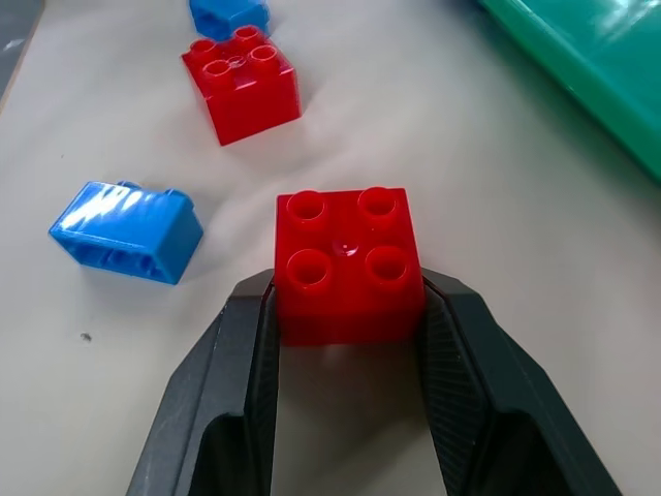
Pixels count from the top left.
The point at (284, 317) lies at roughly 3.2 inches from the camera.
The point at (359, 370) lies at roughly 3.9 inches from the camera.
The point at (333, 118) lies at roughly 6.3 inches from the camera.
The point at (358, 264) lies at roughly 3.3 inches from the camera.
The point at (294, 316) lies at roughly 3.2 inches from the camera.
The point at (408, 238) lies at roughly 3.5 inches from the camera.
